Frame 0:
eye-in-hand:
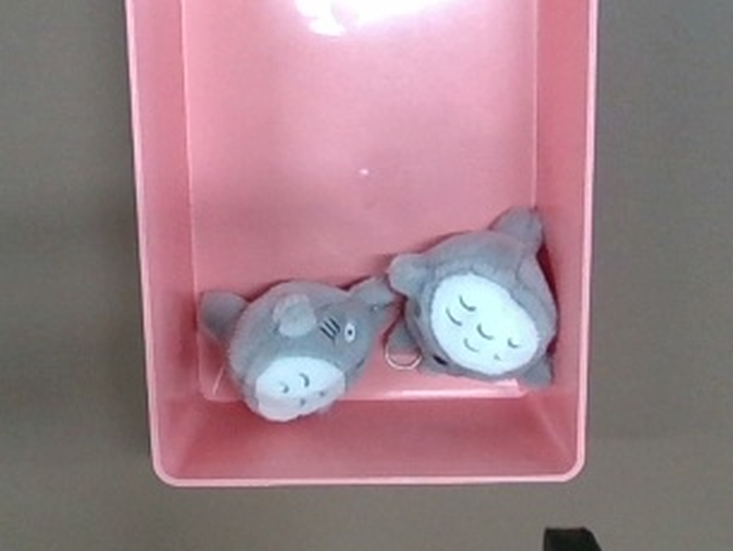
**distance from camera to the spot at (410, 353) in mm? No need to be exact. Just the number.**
609

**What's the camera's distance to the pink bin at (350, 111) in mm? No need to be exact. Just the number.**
574

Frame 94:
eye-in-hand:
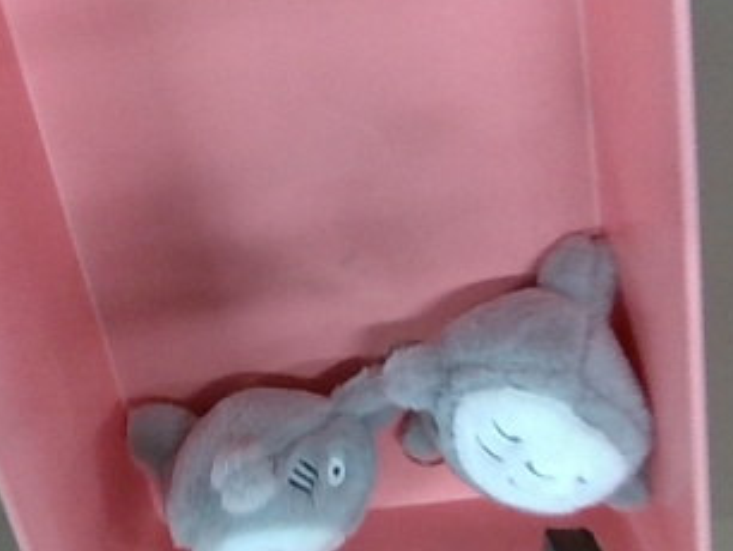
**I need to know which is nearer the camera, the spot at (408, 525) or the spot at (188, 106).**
spot at (188, 106)

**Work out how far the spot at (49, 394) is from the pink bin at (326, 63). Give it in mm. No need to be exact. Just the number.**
169

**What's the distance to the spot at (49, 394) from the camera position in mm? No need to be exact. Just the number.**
362

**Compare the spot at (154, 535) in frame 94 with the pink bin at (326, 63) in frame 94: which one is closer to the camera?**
pink bin at (326, 63) in frame 94

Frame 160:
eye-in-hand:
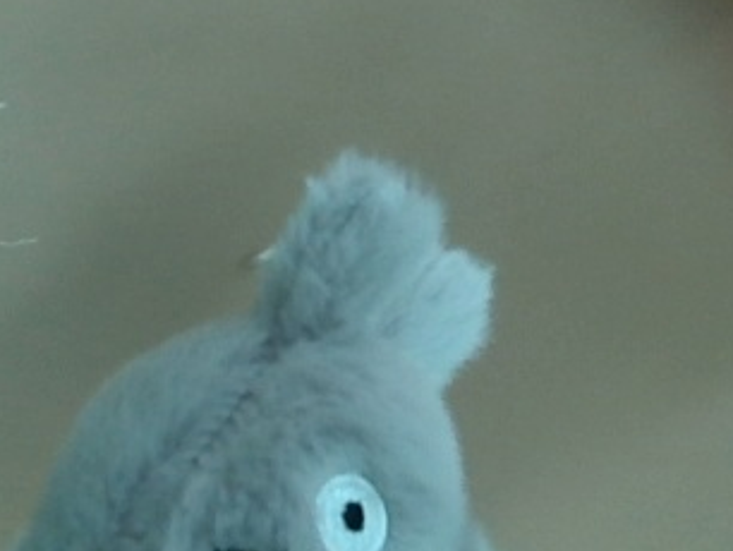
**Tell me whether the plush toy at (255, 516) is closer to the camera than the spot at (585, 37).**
Yes

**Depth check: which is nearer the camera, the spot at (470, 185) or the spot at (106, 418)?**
spot at (106, 418)

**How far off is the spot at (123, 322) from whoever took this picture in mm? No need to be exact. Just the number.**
404

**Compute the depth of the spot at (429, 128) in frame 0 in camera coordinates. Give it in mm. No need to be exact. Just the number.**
577

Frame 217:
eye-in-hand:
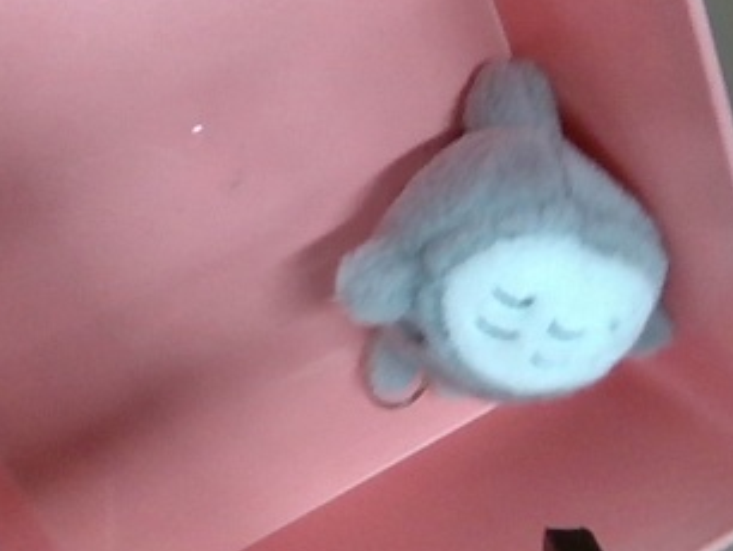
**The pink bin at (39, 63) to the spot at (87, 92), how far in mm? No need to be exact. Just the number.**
16

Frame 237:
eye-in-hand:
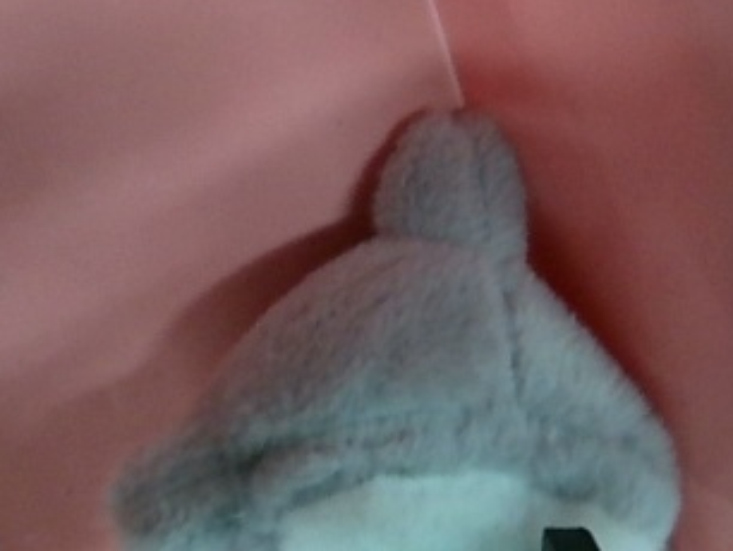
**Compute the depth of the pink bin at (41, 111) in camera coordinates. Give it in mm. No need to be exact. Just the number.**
171

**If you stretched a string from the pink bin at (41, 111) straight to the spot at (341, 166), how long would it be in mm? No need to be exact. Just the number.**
61

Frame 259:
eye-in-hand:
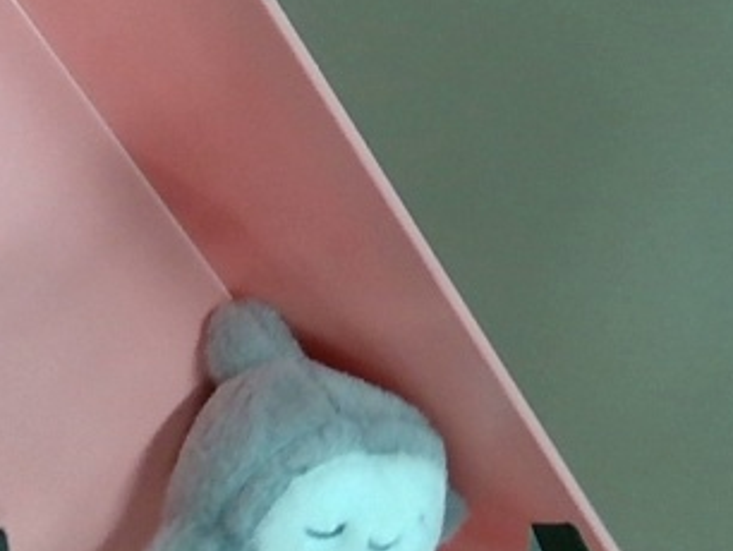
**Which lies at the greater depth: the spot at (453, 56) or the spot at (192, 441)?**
spot at (453, 56)

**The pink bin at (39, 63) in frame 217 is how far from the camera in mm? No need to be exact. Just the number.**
270

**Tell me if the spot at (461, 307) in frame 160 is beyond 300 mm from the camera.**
No

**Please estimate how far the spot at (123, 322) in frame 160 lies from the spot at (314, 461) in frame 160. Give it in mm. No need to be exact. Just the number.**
306

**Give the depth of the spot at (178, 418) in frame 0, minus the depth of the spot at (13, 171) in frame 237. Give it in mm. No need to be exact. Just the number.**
390

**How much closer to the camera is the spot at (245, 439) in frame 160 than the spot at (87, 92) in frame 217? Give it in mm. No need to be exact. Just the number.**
162

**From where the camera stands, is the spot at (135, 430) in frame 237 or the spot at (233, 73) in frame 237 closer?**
spot at (233, 73) in frame 237

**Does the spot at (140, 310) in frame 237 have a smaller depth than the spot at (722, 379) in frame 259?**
Yes

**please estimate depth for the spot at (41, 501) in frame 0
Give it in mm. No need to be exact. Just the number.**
636

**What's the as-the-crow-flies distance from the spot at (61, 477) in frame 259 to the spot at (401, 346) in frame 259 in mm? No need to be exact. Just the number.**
112

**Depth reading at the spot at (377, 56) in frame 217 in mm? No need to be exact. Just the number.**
301

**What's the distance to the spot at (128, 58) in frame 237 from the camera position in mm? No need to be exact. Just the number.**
171

